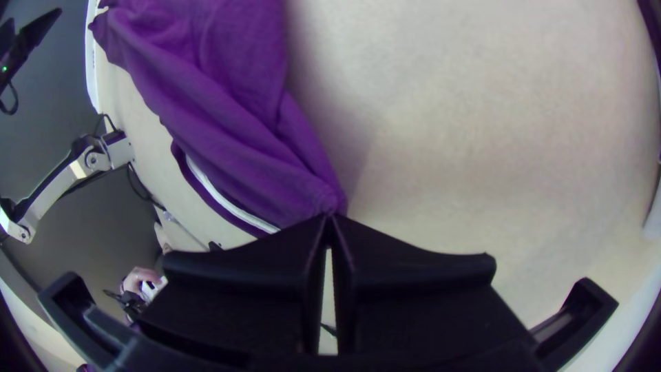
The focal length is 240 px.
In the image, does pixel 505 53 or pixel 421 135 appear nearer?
pixel 505 53

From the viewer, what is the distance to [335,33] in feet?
0.410

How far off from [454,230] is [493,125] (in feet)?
0.248

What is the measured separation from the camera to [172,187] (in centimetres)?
31.4

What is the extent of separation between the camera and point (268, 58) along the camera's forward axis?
0.128 meters

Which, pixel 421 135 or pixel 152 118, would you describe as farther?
pixel 152 118

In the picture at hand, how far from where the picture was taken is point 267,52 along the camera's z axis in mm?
127

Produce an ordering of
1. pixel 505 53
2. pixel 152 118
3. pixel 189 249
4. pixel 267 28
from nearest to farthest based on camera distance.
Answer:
1. pixel 505 53
2. pixel 267 28
3. pixel 152 118
4. pixel 189 249

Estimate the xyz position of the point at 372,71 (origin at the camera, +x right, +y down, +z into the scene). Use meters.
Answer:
(0.024, -0.049, 0.126)

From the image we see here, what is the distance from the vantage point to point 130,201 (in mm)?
1570

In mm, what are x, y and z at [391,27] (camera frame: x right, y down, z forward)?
(32, -70, 111)

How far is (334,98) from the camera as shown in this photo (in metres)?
0.143

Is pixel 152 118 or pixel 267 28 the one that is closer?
pixel 267 28

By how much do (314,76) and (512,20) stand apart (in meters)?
0.124

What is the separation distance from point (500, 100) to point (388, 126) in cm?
6.8

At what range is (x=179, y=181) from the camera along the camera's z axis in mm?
291

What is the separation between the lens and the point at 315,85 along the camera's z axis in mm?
144

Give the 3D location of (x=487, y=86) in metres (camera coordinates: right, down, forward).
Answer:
(0.082, -0.038, 0.101)

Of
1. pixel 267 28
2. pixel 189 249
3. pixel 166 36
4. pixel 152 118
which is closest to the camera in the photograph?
pixel 267 28

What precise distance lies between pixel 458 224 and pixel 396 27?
5.08 inches

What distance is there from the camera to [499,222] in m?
0.124

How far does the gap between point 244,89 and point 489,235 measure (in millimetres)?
190

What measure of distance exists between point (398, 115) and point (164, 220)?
53.4cm
